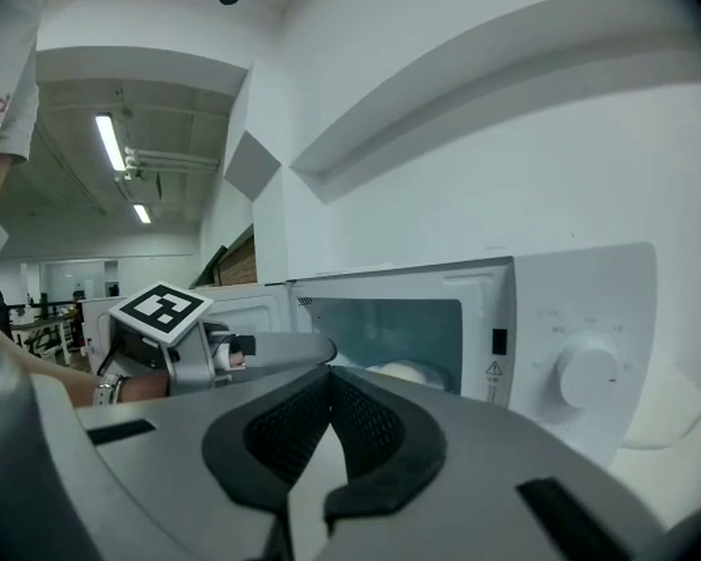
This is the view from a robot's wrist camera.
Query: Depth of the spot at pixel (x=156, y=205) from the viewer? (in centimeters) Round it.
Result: 324 centimeters
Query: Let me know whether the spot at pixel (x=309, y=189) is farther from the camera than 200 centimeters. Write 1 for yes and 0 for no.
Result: 0
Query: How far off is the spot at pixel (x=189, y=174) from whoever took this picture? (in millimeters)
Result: 2717 millimeters
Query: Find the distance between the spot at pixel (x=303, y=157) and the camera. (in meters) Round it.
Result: 0.66 meters
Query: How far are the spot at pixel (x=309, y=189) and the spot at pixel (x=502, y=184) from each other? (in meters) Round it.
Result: 0.67 meters
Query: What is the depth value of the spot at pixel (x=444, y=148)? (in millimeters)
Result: 441 millimeters
